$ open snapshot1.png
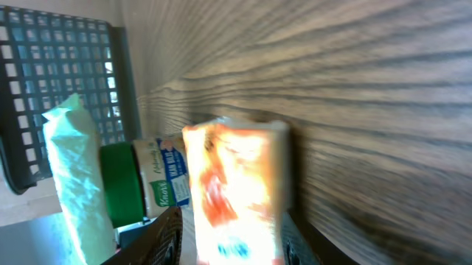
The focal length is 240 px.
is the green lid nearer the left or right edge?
Left.
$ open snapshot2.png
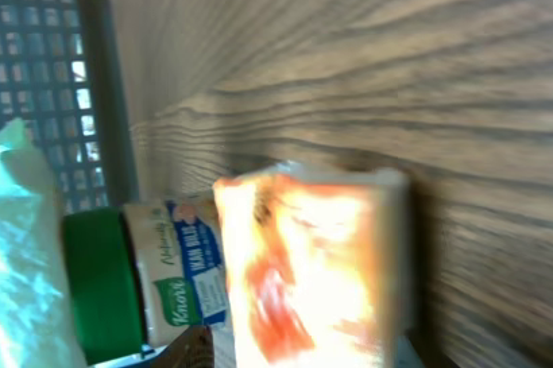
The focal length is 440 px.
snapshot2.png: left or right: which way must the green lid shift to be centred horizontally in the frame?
Right.
